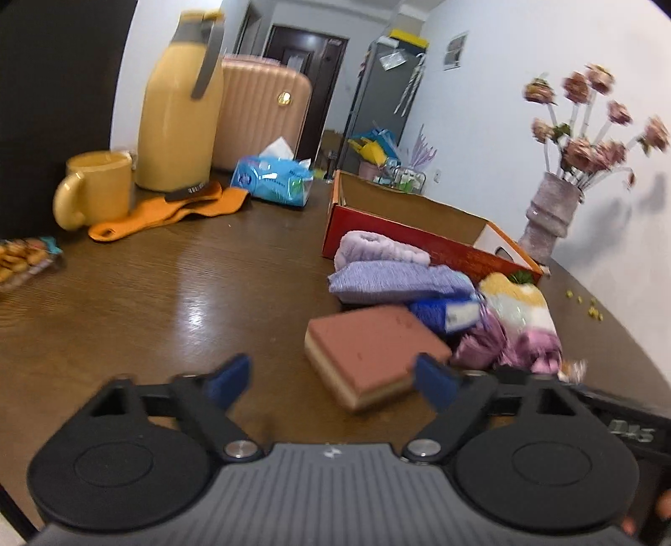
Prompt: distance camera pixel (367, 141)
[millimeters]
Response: around 2754 mm

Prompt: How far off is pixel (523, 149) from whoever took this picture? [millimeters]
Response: around 1118 mm

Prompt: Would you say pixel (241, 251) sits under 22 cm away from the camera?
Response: nope

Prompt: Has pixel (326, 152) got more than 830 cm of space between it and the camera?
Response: nope

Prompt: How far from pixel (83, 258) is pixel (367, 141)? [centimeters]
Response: around 286.9 cm

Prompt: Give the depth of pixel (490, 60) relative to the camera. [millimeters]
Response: around 1383 mm

